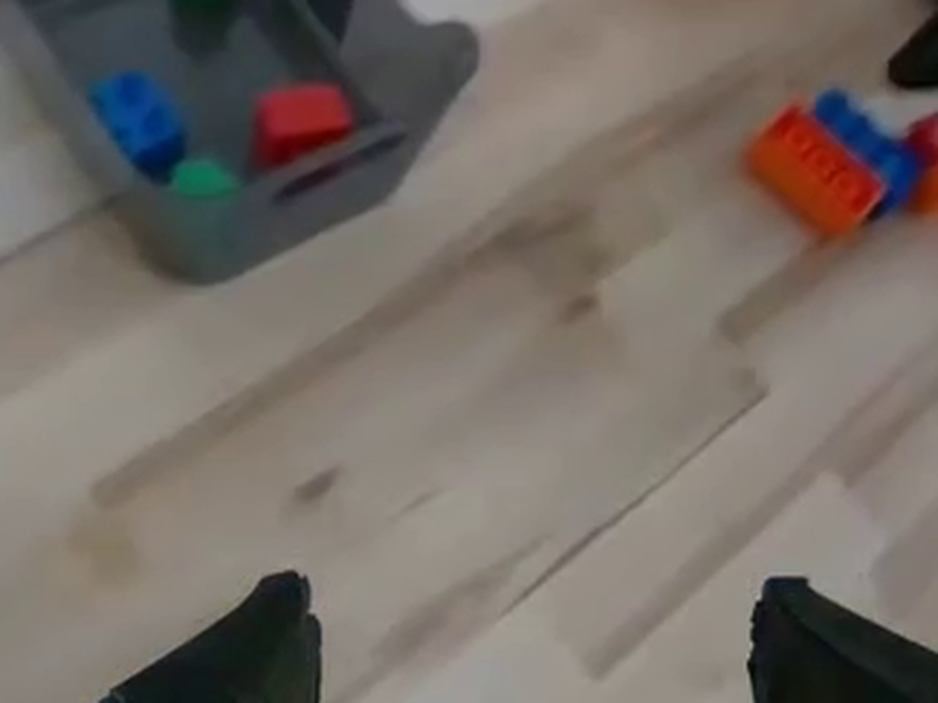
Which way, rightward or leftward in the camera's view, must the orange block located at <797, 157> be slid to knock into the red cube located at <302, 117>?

Leftward.

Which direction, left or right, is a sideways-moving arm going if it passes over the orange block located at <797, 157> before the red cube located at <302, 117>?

Left.

